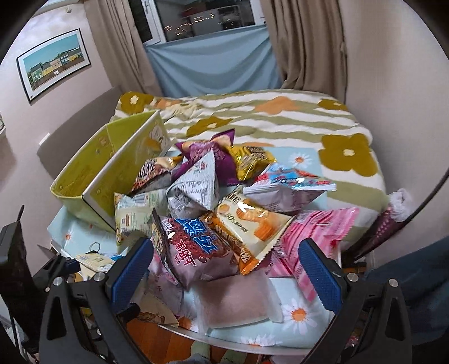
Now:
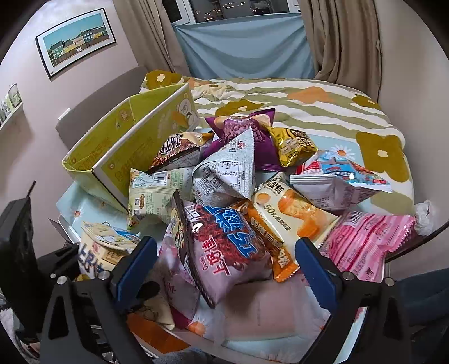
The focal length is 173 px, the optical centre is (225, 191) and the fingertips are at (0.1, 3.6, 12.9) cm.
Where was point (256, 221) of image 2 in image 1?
[219, 228]
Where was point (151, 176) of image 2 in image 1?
[133, 198]
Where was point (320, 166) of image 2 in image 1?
[268, 176]
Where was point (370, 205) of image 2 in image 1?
[326, 202]
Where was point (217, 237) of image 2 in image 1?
[186, 240]
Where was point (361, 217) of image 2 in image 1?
[308, 214]
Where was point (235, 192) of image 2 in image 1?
[200, 206]
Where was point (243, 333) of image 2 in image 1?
[221, 320]
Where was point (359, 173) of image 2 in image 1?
[303, 178]
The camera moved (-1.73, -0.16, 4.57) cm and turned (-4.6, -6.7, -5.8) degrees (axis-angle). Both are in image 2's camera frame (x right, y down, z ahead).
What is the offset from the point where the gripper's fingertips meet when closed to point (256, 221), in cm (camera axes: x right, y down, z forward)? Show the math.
Same point in image 1: (219, 228)
Lens distortion: small
Corrected for the turn = (219, 228) rotated by (4.6, 6.7, 5.8) degrees = (236, 214)
Disparity in x = 236 - 256 = -20 px
Pixels from centre = 236 - 225 = 11 px
Depth = (focal length * move right - pixels from centre * move ahead) / disparity = (173 * (-1.73) - 11 * 4.57) / (-20) = (-299.29 - 50.27) / (-20) = -349.56 / (-20) = 17.5 cm
Right of the camera ~ 3.2 cm
Down from the camera ~ 3.2 cm
Offset = (right, down, depth) - fingertips = (3.2, 3.2, 17.5) - (0.1, 3.6, 12.9) = (3.1, -0.4, 4.6) cm
Would the fingertips close on that exact spot? no
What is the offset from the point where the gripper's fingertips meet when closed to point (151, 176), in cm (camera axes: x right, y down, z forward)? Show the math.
Same point in image 1: (133, 198)
Lens distortion: too large to triangulate
Depth ~ 23.4 cm
Right of the camera ~ -10.6 cm
Down from the camera ~ -2.1 cm
Offset = (right, down, depth) - fingertips = (-10.6, -2.1, 23.4) - (0.1, 3.6, 12.9) = (-10.7, -5.7, 10.5) cm
Would the fingertips close on that exact spot? no
